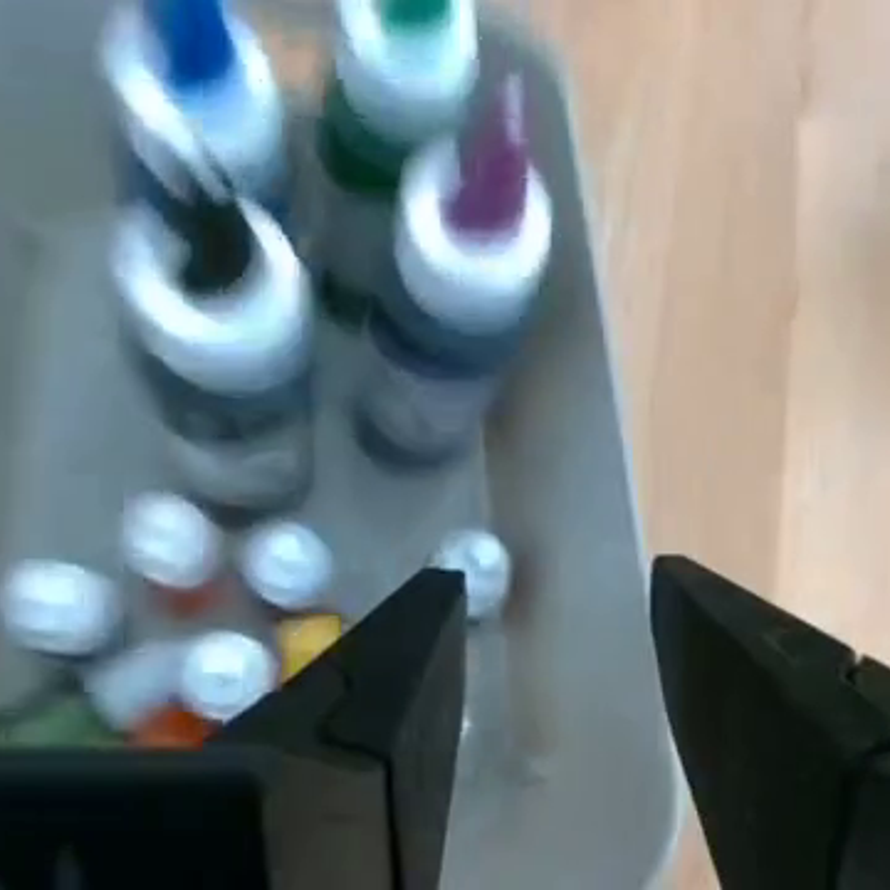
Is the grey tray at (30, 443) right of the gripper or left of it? Left
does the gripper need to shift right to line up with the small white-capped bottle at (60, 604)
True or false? False
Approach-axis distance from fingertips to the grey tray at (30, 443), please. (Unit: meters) 0.095m
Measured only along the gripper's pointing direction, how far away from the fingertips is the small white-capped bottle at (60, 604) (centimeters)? 4.1cm
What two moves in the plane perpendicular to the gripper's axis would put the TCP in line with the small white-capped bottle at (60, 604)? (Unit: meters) Left 0.094m, down 0.028m
